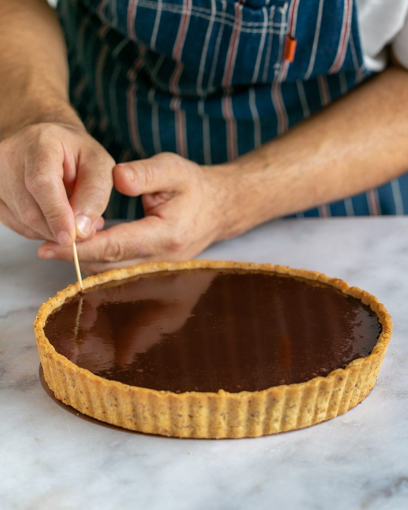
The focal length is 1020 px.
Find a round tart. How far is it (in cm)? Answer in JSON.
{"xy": [212, 347], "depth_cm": 75.6}
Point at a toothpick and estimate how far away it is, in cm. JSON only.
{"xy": [77, 266], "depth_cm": 84.0}
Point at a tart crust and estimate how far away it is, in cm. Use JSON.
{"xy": [220, 403], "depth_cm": 69.5}
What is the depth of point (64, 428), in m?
0.72
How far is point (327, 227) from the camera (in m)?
1.06
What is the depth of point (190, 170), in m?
0.94
